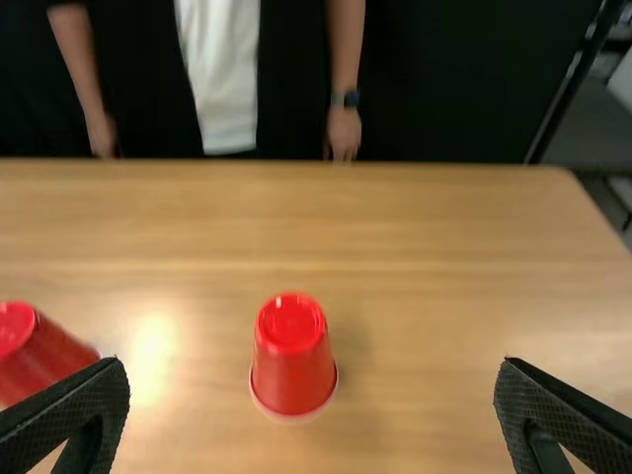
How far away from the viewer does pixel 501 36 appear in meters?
0.741

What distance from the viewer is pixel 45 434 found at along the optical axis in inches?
2.66

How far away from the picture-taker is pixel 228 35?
581 mm

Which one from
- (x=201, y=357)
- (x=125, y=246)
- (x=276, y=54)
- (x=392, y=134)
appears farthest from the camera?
(x=392, y=134)

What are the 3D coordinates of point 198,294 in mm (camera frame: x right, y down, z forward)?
(-142, 72, 491)

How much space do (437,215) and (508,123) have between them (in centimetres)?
45.9

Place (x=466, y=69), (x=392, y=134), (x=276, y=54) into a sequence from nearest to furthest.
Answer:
1. (x=276, y=54)
2. (x=466, y=69)
3. (x=392, y=134)

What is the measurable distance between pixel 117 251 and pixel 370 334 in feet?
1.208

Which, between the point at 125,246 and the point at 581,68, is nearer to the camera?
the point at 125,246

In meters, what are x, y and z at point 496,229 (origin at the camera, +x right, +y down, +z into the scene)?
(0.281, -0.014, 0.574)

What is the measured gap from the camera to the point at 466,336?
0.454 metres

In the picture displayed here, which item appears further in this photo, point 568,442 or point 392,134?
point 392,134

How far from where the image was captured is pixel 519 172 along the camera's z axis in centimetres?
67.0

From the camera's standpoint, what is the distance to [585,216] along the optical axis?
0.596m

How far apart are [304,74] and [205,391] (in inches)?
20.30

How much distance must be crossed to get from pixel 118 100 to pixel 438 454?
27.94 inches

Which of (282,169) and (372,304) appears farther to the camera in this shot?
(282,169)

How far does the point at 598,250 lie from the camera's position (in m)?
0.548

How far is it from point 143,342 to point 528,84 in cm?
88.8

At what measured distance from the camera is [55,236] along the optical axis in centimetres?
55.7

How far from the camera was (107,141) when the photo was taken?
2.414 feet

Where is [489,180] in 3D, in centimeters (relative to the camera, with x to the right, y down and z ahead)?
(30.8, -10.0, 65.4)

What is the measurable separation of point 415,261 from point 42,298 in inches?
19.35
